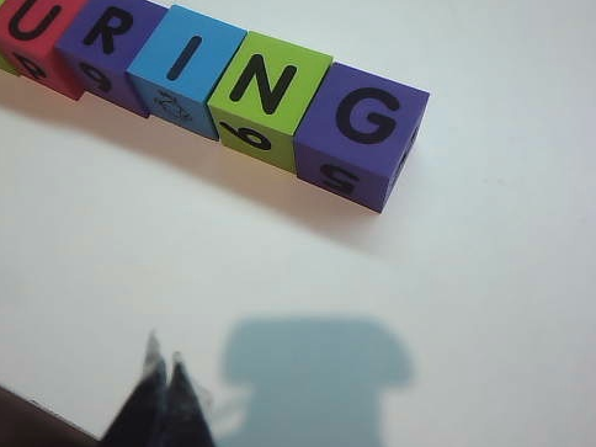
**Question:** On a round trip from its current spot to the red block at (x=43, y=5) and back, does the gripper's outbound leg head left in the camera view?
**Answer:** Yes

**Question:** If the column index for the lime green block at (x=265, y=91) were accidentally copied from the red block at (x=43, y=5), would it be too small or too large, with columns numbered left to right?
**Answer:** Too small

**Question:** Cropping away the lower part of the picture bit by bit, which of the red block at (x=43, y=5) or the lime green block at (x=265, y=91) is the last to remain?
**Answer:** The red block

